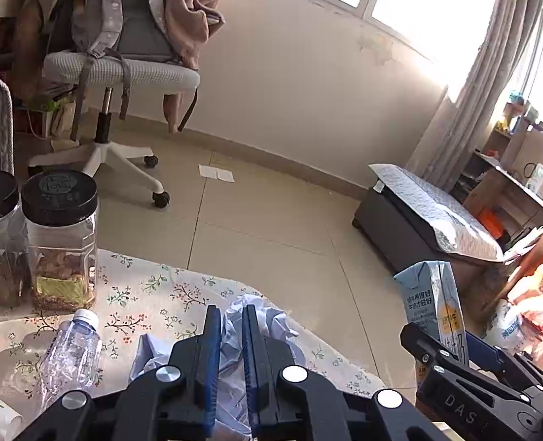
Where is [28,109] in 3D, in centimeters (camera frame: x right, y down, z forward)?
(-114.8, -57.9, 105.4)

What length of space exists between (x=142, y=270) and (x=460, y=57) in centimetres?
188.9

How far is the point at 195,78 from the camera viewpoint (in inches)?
33.34

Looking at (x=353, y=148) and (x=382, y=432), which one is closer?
(x=382, y=432)

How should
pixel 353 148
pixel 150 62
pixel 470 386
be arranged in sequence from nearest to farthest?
pixel 470 386 < pixel 150 62 < pixel 353 148

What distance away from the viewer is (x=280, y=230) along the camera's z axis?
1234 mm

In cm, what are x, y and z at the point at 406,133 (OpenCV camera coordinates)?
(86.9, -55.7, 175.8)

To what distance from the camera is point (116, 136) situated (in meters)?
1.43

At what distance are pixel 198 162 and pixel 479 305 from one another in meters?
1.65

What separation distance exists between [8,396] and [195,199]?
3.376 feet

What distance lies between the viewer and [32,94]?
80.6 centimetres

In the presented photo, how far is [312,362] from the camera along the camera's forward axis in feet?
1.41

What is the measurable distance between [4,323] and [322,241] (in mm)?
1173

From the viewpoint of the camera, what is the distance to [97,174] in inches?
41.43

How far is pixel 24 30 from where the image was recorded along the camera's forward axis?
0.58 metres

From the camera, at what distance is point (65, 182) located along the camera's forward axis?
28.3cm

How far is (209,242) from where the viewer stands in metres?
0.99

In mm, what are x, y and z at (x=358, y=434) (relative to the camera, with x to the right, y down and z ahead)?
(25, 56, 64)

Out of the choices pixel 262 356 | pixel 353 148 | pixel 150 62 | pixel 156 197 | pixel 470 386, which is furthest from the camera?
pixel 353 148

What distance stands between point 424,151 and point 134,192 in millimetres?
1513

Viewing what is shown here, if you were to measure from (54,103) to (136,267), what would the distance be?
1256 mm

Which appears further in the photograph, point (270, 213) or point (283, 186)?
point (283, 186)
